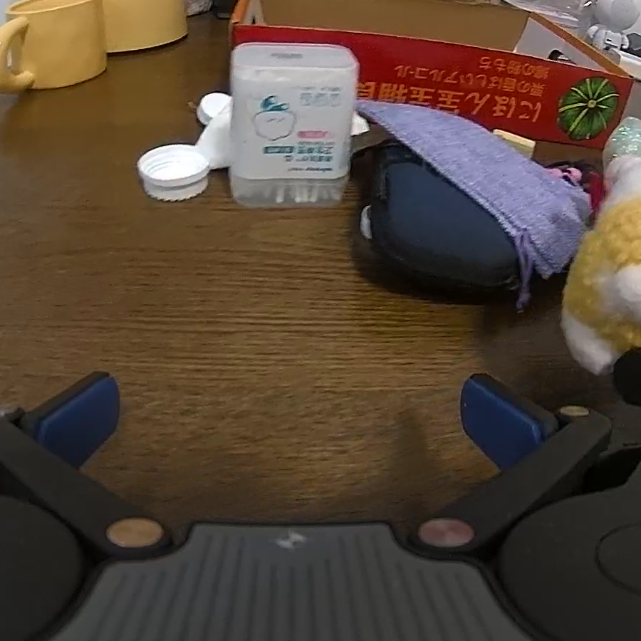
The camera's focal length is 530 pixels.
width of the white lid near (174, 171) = 3.8 centimeters
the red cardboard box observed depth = 35.2 centimeters
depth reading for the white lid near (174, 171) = 28.4 centimeters
